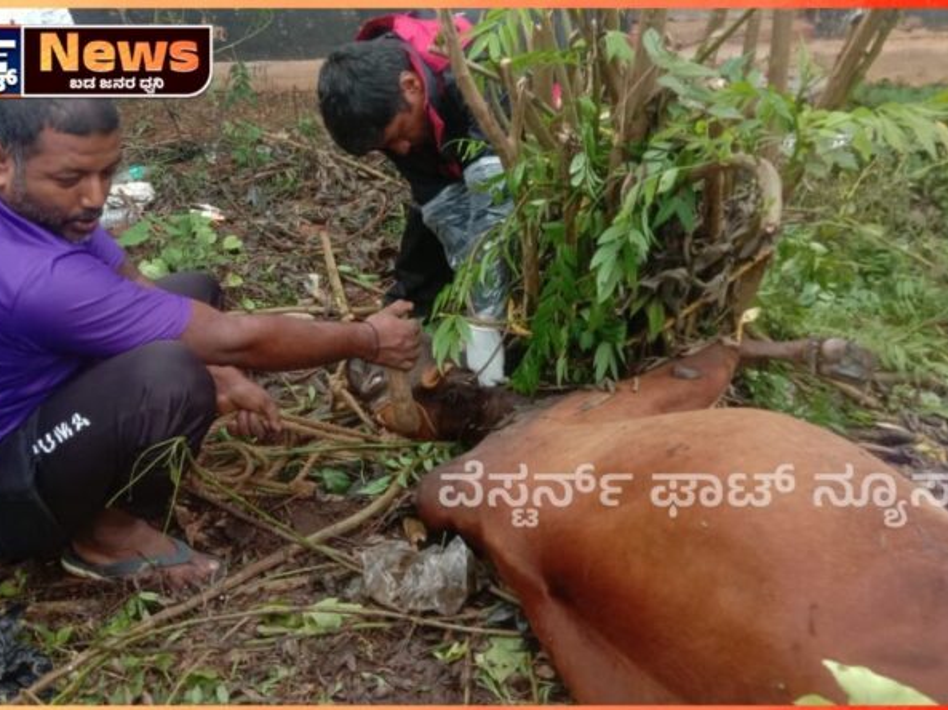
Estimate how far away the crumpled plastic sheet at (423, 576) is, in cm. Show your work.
Opposite edges: (359, 577), (470, 577)
Actual size ≈ 22.1 cm
Size in the image = 470 - 359 = 111 px
Focal length ≈ 1170 px
Depth = focal length × actual size / size in the image = 1170 × 22.1 / 111 = 232.9 cm
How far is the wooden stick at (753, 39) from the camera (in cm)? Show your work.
Opposite edges: (756, 9), (746, 69)
Actual size ≈ 11.8 cm
Size in the image = √((756 - 746)² + (69 - 9)²) = 61 px
Depth = focal length × actual size / size in the image = 1170 × 11.8 / 61 = 226.3 cm
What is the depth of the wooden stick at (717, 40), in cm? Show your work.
Opposite edges: (695, 53), (759, 13)
Actual size ≈ 14.2 cm
Size in the image = √((759 - 695)² + (53 - 13)²) = 75 px
Depth = focal length × actual size / size in the image = 1170 × 14.2 / 75 = 221.5 cm
